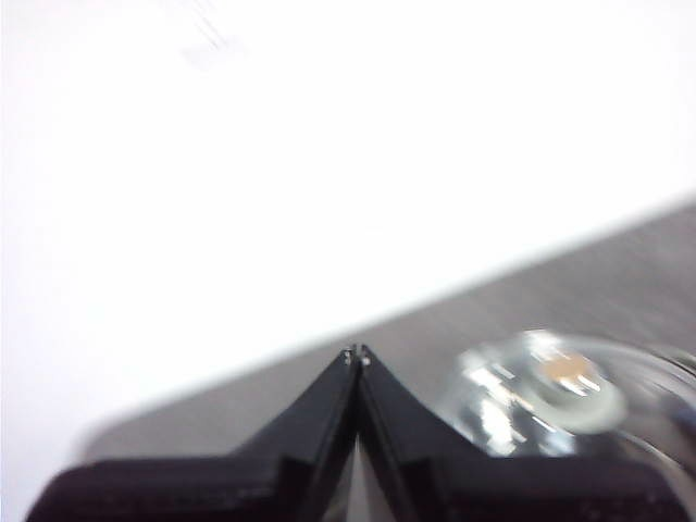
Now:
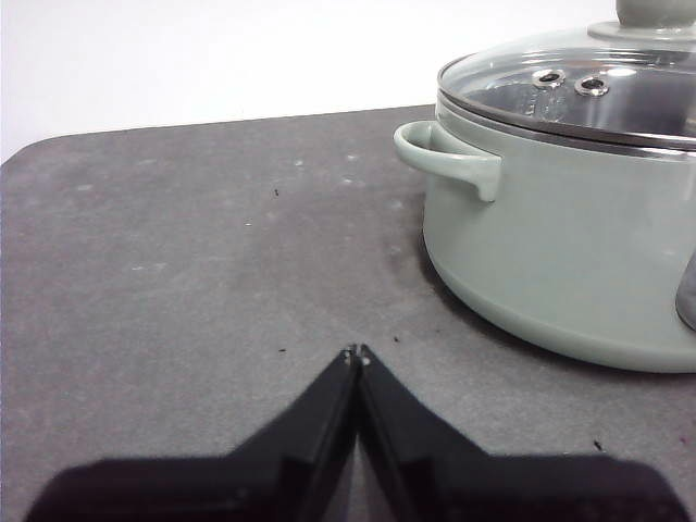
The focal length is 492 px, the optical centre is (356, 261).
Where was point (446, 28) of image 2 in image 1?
[404, 247]
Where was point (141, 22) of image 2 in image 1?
[160, 317]
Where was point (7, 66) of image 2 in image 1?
[51, 381]
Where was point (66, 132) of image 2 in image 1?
[108, 415]
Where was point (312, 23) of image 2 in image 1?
[297, 276]
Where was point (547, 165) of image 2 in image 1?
out of view
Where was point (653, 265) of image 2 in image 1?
out of view
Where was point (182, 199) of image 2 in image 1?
hidden
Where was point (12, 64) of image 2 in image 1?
[56, 378]
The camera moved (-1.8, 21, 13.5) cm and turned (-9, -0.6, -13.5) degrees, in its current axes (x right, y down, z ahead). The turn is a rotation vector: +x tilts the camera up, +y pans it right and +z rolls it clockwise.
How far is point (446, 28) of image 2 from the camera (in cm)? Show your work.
In image 1: (404, 247)
Lens distortion: small
With the camera's turn undone = (404, 247) rotated by (9, 0.6, 13.5) degrees = (421, 182)
Parallax in y = 182 - 28 = 154 px
Pixels from centre = 182 - 261 = -79 px
Depth = (focal length * move down - pixels from centre * move ahead) / parallax = (492 * 21 - (-79) * 13.5) / 154 = (10332 - (-1066.5)) / 154 = 11398.5 / 154 = 74.0 cm
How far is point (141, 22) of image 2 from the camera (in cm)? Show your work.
In image 1: (160, 317)
Lens distortion: small
With the camera's turn undone = (160, 317) rotated by (9, 0.6, 13.5) degrees = (167, 194)
Parallax in y = 194 - 22 = 172 px
Pixels from centre = 194 - 261 = -67 px
Depth = (focal length * move down - pixels from centre * move ahead) / parallax = (492 * 21 - (-67) * 13.5) / 172 = (10332 - (-904.5)) / 172 = 11236.5 / 172 = 65.3 cm
